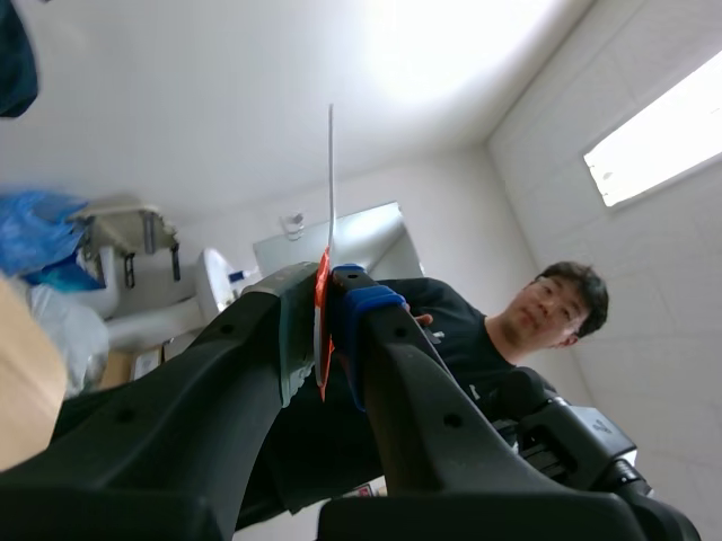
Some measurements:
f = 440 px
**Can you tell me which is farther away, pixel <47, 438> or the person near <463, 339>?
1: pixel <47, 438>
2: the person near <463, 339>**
2

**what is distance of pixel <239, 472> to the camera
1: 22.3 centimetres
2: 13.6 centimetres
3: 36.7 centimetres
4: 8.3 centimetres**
4

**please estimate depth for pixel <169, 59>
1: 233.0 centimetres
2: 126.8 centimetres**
2

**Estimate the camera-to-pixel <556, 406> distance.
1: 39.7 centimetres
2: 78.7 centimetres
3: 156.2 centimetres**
2

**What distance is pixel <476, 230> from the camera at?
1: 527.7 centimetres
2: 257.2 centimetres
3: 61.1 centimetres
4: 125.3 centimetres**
2

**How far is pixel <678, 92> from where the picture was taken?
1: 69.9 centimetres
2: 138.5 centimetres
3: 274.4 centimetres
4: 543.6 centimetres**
2

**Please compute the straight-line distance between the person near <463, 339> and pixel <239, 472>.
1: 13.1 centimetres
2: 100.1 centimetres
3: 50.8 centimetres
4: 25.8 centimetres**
2

